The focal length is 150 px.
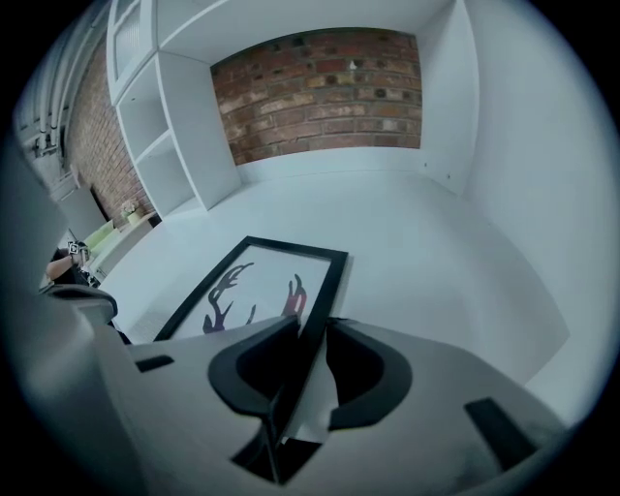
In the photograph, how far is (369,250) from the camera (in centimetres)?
17.4

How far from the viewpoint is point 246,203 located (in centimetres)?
35.9

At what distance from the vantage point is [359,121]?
0.427m

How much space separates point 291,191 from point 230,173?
0.292 m

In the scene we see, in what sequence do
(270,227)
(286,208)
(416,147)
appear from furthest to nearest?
(416,147)
(286,208)
(270,227)

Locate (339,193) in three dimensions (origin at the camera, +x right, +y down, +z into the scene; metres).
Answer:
(0.067, -0.122, 0.323)

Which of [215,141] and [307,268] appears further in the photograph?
[215,141]

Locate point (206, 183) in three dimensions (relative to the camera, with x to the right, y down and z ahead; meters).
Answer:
(-0.316, -0.190, 0.370)

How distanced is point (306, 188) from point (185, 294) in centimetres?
35.1

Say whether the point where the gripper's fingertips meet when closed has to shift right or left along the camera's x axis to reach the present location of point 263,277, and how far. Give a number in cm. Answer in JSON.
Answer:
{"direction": "left", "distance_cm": 4.4}

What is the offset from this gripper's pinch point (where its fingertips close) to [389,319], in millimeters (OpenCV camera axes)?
(75, 10, 3)

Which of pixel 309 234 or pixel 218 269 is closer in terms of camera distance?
pixel 218 269

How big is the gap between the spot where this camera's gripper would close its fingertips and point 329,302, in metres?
0.033

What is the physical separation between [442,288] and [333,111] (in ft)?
2.005

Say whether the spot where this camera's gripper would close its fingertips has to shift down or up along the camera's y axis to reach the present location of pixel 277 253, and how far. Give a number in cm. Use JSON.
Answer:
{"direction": "up", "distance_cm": 4.4}

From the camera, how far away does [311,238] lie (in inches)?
8.14

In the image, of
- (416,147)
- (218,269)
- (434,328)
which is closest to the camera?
(434,328)

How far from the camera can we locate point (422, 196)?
0.273 metres

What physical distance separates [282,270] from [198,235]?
0.251 m

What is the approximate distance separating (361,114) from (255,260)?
60.6 centimetres

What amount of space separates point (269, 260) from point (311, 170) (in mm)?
431

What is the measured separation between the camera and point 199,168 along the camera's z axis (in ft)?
1.092

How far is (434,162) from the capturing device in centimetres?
33.4

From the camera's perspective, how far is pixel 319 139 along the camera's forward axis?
0.492 meters

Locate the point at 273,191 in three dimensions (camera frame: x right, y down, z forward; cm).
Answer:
(-10.7, -15.8, 40.0)

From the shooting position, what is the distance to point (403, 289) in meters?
0.128
